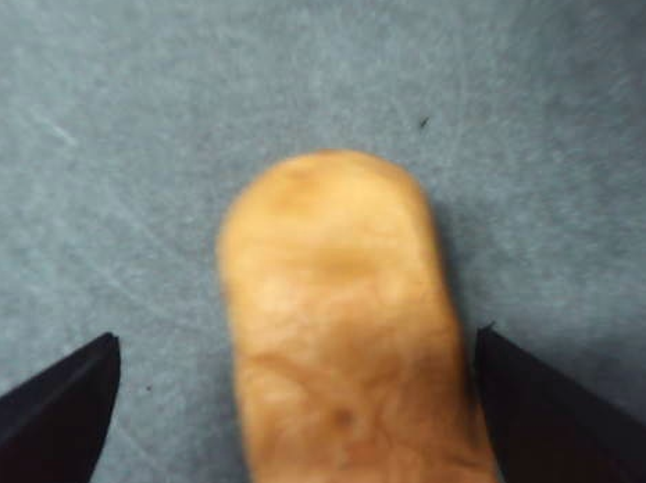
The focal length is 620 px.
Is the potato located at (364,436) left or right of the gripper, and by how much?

From here, 1.2 cm to the right.

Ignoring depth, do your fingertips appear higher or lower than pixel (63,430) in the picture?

The fingertips are higher in the picture.

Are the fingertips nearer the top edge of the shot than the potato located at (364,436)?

Yes.

